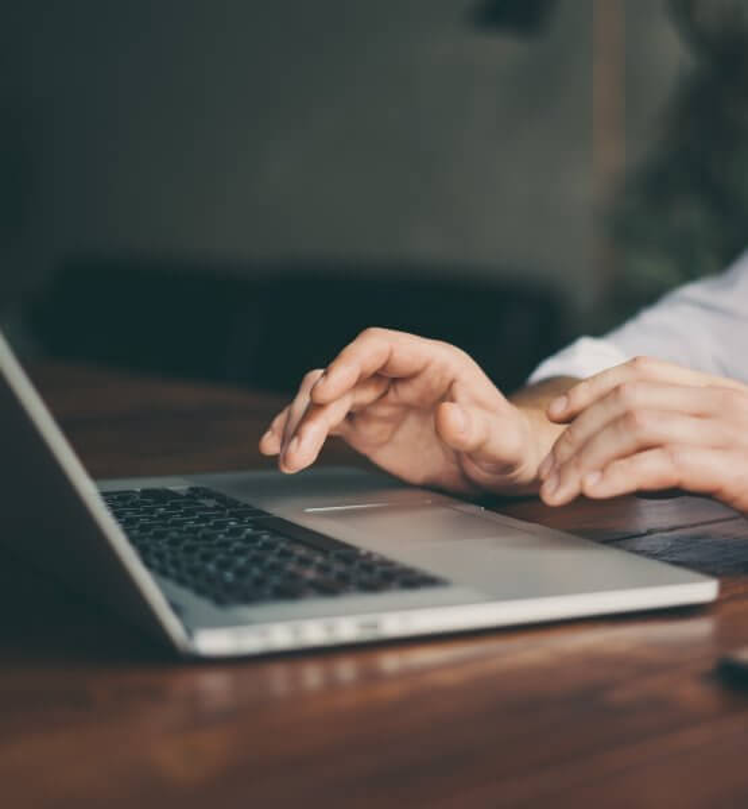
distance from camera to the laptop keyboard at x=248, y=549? 95.7 centimetres
